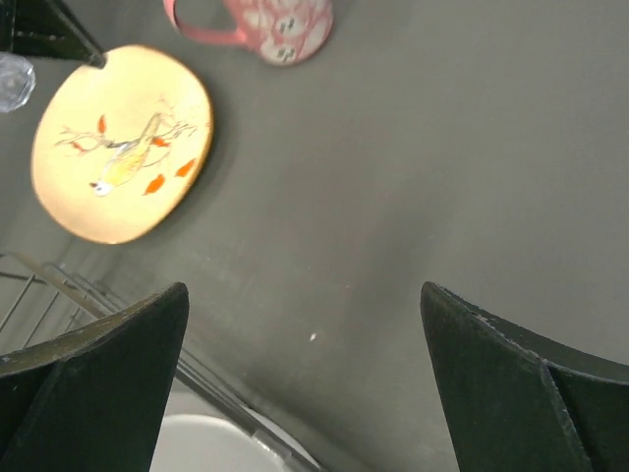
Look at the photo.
Looking across the image horizontally, which side of the gripper fingers is the dish rack near x=53, y=302 on?
A. right B. left
B.
With the pink-red mug as the goal, is the required motion of the dish rack near x=53, y=302 to the left or to the right in the image?
A. right B. left
A.
Moving the pink-red mug horizontally to reach the cream-yellow speckled ceramic plate near x=121, y=147: right or left?
A. left B. right
A.
With the pink-red mug as the fixed target, is the cream-yellow speckled ceramic plate near x=121, y=147 moved down or up in the image?
A. down B. up
B.
For reaching the cream-yellow speckled ceramic plate near x=121, y=147, does the dish rack near x=53, y=302 go up or down in the picture?
A. down B. up
B.
